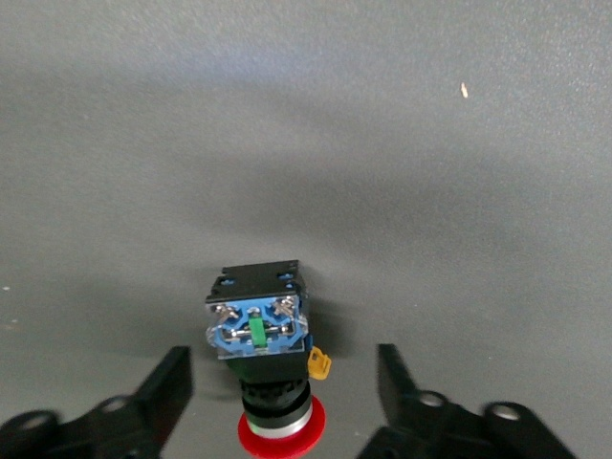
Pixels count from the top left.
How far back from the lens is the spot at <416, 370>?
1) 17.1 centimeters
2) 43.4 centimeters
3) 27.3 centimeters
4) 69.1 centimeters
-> 1
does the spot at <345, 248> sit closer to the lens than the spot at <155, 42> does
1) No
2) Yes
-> 1
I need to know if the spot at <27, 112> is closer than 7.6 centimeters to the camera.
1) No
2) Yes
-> 1
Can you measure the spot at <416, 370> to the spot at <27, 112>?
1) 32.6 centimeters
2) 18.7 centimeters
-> 2
